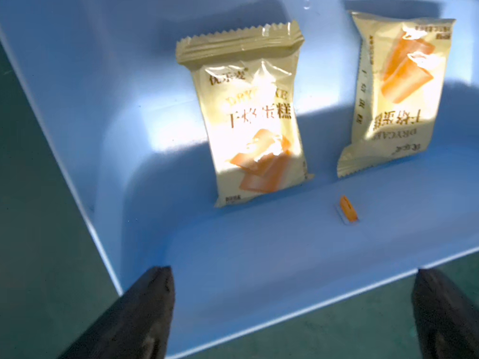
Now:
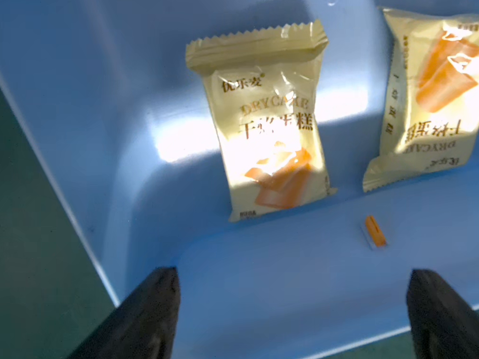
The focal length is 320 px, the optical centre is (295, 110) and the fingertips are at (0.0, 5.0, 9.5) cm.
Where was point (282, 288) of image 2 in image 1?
[258, 262]
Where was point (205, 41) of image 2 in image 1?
[193, 39]
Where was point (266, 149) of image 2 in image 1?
[249, 137]
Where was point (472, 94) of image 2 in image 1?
[429, 87]
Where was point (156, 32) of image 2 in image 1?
[148, 29]
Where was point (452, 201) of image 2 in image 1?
[410, 181]
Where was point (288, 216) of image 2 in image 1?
[270, 200]
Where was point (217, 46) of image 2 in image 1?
[204, 44]
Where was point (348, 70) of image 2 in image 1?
[322, 66]
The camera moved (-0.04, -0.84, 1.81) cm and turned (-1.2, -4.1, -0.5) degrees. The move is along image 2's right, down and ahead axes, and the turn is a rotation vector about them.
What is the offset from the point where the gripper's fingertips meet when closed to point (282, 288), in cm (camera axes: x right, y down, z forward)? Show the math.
Same point in image 1: (258, 262)
Lens distortion: small
With the camera's turn undone = (258, 262) rotated by (1.2, 4.1, 0.5) degrees = (280, 253)
Disparity in y = 253 - 288 = -35 px
Pixels from centre = 253 - 110 = 143 px
Depth = (focal length * move down - pixels from centre * move ahead) / disparity = (320 * (-0.84) - 143 * 1.81) / (-35) = (-268.8 - 258.83) / (-35) = -527.63 / (-35) = 15.1 cm
Right of the camera: about -0.6 cm
Down from the camera: about 7.9 cm
Offset = (right, down, depth) - fingertips = (-0.6, 7.9, 15.1) - (0.0, 5.0, 9.5) = (-0.6, 2.9, 5.6) cm
Between the fingers? no
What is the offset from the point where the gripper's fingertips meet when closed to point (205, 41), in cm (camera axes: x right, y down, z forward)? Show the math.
Same point in image 1: (193, 39)
Lens distortion: small, but non-square pixels can throw off triangulation
Depth by eye: about 13.8 cm
Right of the camera: about -3.9 cm
Down from the camera: about -2.8 cm
Offset = (right, down, depth) - fingertips = (-3.9, -2.8, 13.8) - (0.0, 5.0, 9.5) = (-3.9, -7.8, 4.3) cm
Between the fingers? no
